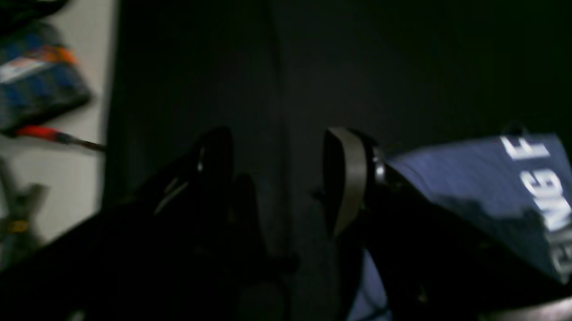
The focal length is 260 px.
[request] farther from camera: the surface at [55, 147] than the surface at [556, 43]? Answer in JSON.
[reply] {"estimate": false}
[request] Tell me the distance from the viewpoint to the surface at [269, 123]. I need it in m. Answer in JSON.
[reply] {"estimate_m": 0.316}
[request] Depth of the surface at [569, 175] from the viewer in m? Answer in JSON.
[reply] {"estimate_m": 0.276}
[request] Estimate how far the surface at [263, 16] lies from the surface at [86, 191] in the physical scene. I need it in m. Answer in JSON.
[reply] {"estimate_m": 0.324}
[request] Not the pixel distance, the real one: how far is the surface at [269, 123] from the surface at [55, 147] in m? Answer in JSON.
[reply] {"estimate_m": 0.256}
